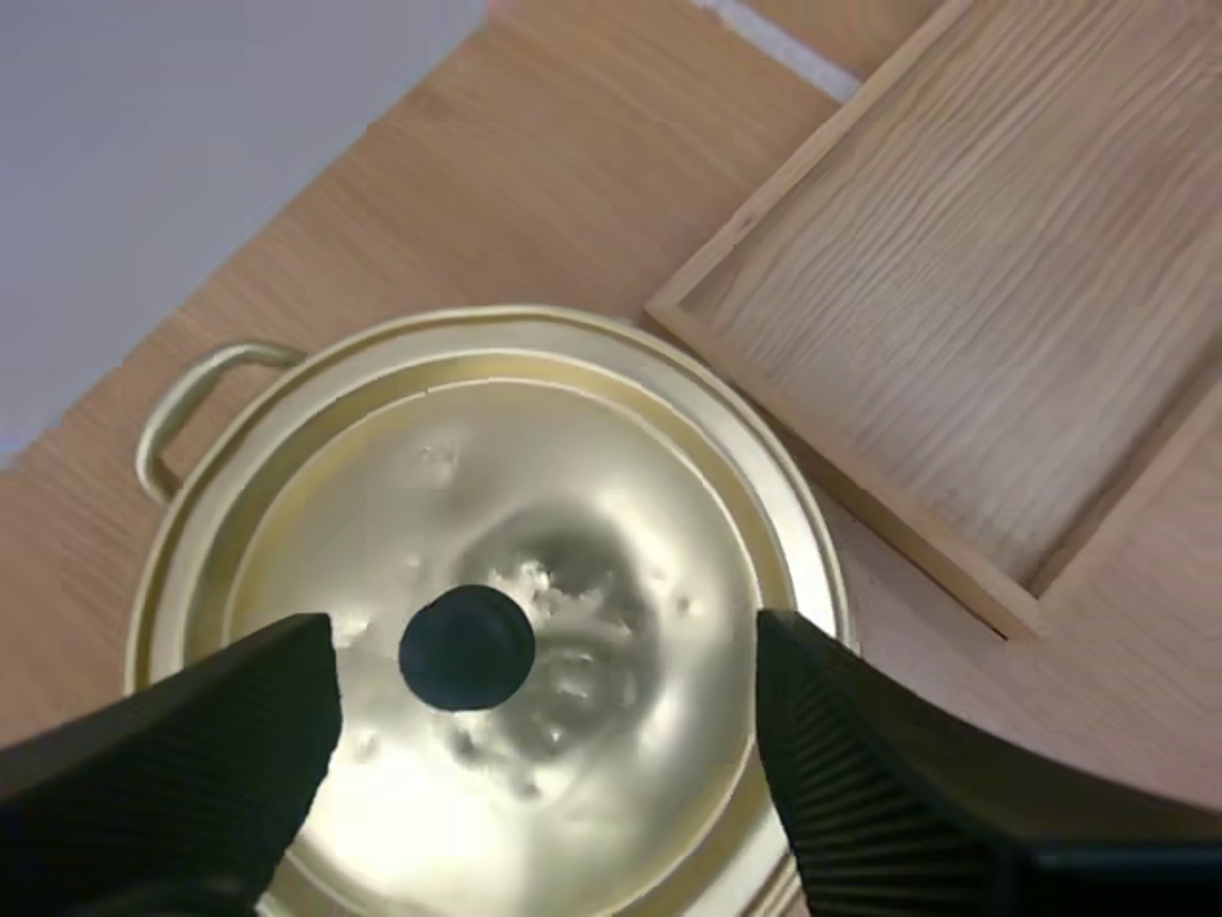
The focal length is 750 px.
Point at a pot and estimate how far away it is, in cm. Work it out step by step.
Location: (541, 453)
Opposite edges: (134, 612), (846, 612)
Apparent span = 846 - 134 = 712 px
Physical span ≈ 16.9 cm
Distance = focal length · physical span / apparent span = 750 · 16.9 / 712 = 17.8 cm
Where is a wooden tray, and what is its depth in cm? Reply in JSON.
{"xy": [965, 295], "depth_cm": 25.9}
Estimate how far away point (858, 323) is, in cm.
25.9
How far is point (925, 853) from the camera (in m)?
0.06
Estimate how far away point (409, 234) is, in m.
0.29
